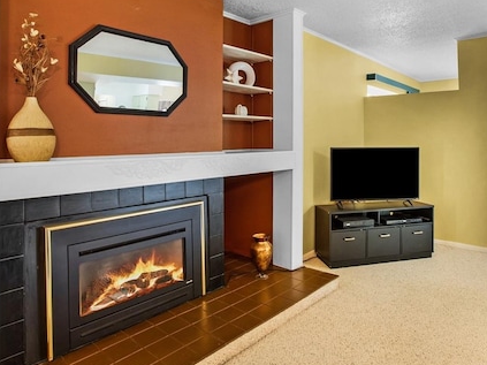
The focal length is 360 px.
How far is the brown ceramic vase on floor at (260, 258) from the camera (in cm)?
315.8
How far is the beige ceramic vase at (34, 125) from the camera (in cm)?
180.1
